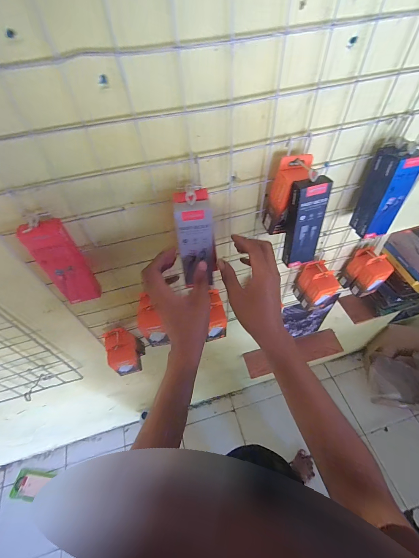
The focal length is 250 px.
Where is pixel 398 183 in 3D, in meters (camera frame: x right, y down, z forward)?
(0.303, -0.153, 0.405)

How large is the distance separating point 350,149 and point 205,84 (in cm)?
26.3

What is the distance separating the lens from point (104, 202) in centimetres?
37.1

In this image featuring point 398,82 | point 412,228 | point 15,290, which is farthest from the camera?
point 412,228

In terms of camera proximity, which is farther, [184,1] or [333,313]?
[333,313]

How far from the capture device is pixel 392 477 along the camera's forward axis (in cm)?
123.0

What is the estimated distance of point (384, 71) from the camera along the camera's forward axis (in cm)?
32.9

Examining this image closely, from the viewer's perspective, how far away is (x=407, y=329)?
1449mm

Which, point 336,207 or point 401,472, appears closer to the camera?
point 336,207

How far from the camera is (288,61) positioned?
301 mm

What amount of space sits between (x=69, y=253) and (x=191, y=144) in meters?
0.24

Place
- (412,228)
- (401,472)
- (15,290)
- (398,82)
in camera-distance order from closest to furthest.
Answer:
(398,82)
(15,290)
(412,228)
(401,472)

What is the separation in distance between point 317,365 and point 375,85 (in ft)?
4.76

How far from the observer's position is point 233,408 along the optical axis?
139.5 cm

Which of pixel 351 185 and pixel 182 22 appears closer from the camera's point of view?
pixel 182 22

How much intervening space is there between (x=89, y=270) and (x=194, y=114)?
0.941ft

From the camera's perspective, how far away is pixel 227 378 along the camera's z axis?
1410 mm

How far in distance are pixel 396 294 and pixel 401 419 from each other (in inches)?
37.43

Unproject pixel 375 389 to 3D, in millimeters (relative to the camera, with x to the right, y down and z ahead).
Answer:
(883, 587, 1355)

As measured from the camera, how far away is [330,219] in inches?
21.08

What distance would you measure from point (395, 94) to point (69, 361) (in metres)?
0.85

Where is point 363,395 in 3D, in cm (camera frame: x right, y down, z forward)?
(83.1, 63.1, 137.8)

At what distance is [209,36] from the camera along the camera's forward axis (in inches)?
10.00
